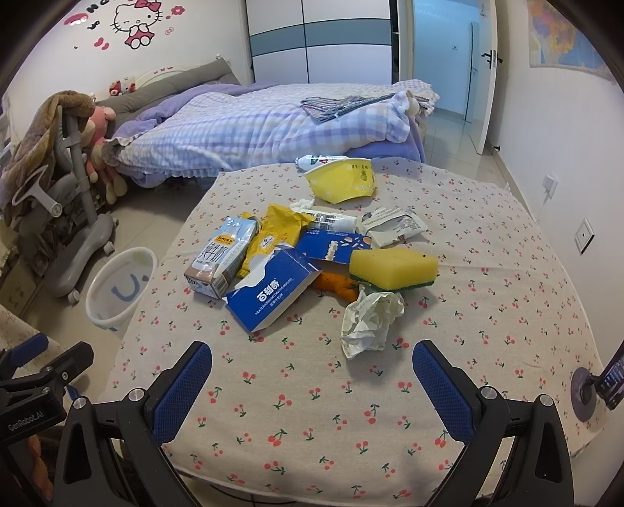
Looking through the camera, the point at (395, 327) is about 9.6 inches away.
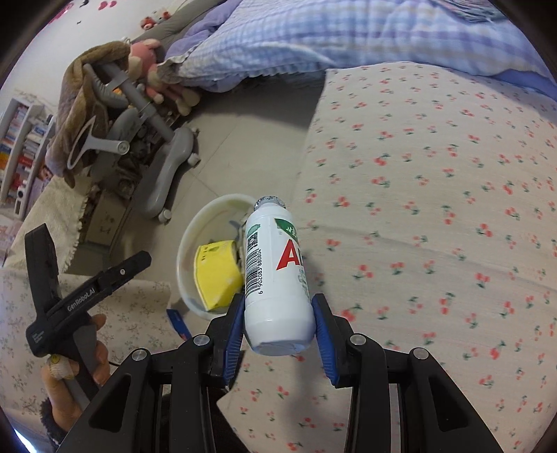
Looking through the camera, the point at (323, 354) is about 3.3 inches away.
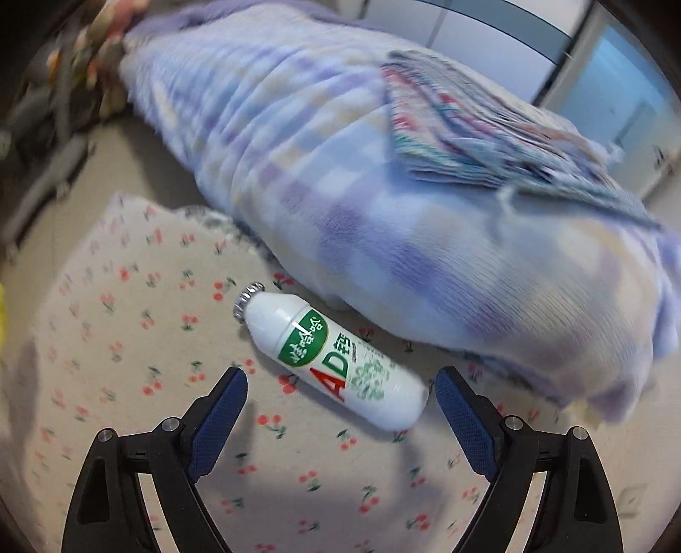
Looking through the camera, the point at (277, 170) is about 5.6 inches away.
